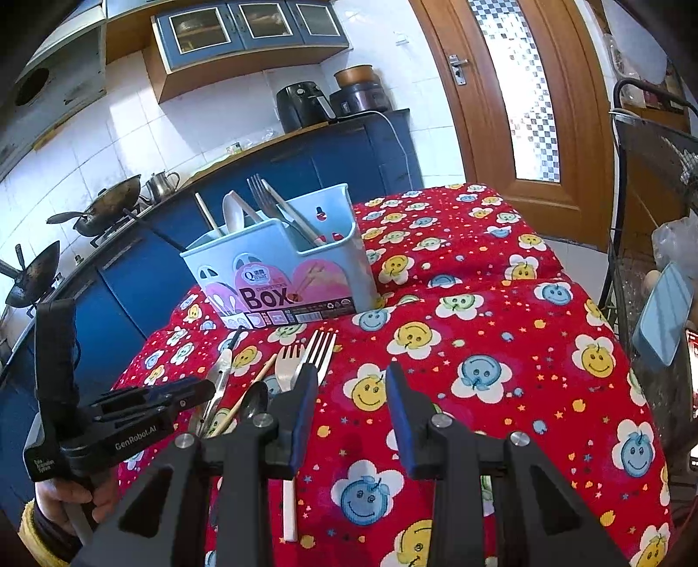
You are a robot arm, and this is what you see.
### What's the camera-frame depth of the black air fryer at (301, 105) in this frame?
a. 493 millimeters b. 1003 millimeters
b. 1003 millimeters

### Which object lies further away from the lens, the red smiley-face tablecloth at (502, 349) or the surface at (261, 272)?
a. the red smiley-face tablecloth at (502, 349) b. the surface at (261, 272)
b. the surface at (261, 272)

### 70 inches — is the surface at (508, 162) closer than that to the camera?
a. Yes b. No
a. Yes

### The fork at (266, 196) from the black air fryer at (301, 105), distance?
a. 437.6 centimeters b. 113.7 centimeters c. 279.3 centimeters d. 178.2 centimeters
b. 113.7 centimeters

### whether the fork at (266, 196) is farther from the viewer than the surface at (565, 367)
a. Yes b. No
a. Yes

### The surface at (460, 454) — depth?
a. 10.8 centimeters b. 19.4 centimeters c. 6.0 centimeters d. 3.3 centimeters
c. 6.0 centimeters

